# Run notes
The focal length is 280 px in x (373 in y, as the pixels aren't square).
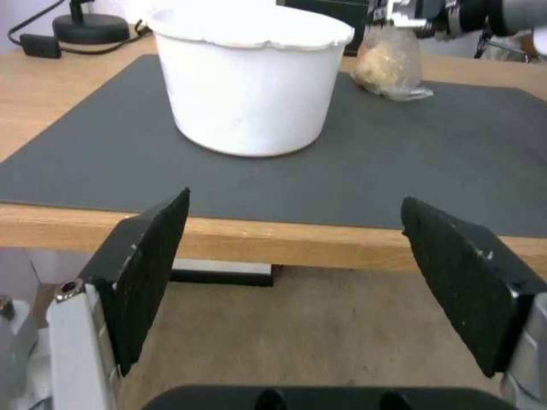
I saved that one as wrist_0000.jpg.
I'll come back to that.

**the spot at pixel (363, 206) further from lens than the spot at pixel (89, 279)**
yes

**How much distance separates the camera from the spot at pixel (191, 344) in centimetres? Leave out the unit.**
100.0

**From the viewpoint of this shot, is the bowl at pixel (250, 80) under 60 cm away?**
yes

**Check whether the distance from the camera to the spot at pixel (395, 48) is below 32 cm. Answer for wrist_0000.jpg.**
no

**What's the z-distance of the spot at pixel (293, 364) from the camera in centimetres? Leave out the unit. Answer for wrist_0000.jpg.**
96.4

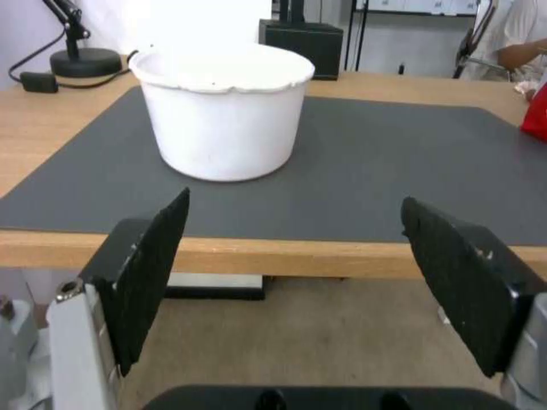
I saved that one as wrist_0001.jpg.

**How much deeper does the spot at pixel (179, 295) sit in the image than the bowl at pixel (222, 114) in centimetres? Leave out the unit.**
92.7

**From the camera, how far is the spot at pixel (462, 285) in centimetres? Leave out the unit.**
8.7

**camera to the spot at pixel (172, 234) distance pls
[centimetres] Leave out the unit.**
11.0

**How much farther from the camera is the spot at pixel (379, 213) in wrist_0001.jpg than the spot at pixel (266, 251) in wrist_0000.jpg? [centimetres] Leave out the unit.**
8.2

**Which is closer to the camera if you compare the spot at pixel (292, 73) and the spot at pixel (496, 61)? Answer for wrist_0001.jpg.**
spot at pixel (292, 73)

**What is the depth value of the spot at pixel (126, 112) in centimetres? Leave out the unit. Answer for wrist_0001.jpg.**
46.7

